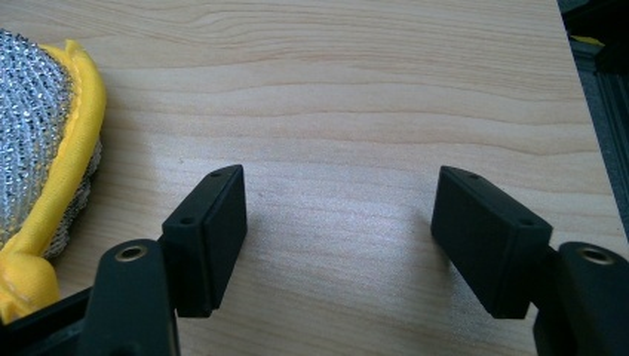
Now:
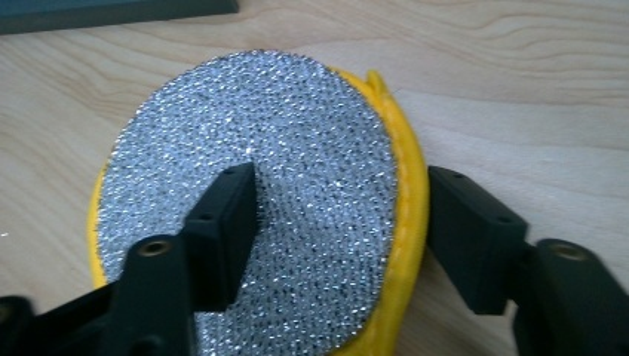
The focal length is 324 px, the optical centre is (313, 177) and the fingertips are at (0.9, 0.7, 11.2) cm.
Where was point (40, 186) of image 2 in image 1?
out of view
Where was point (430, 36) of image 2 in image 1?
[151, 30]
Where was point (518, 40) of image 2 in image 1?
[219, 26]
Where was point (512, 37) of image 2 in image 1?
[214, 25]
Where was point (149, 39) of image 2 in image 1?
out of view
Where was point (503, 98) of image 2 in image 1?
[207, 63]
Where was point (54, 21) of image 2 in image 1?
out of view
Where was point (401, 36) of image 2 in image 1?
[125, 32]
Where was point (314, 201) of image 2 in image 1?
out of view
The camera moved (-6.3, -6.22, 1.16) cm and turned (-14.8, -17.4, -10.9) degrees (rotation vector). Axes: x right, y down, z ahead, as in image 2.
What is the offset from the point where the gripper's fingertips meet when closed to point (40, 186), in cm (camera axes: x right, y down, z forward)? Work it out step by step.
Match in image 1: out of view, so can't triangulate
Depth by eye ≈ 15.6 cm
Right of the camera ≈ -13.3 cm
Down from the camera ≈ 0.4 cm
Offset = (right, down, depth) - fingertips = (-13.3, 0.4, 15.6) - (0.9, 0.7, 11.2) = (-14.2, -0.3, 4.4) cm
Between the fingers? no
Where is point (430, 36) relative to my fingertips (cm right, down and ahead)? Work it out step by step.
Match in image 1: (151, 30)
Lens distortion: small
With the camera's turn undone = (151, 30) rotated by (14.8, 17.4, 10.9) degrees = (284, -89)
Disparity in x = 284 - 430 = -146 px
Pixels from centre = 284 - 313 = -29 px
Depth = (focal length * move right - pixels from centre * move ahead) / disparity = (324 * (-6.3) - (-29) * 1.16) / (-146) = (-2041.2 - (-33.64)) / (-146) = -2007.56 / (-146) = 13.8 cm
Right of the camera = (x - centre x) * depth / focal length = (430 - 313) * 13.8 / 324 = 5.0 cm
Down from the camera = (y - centre y) * depth / focal length = (36 - 177) * 13.8 / 324 = -6.0 cm
Offset = (right, down, depth) - fingertips = (5.0, -6.0, 13.8) - (0.9, 0.7, 11.2) = (4.1, -6.7, 2.6) cm
Between the fingers? no
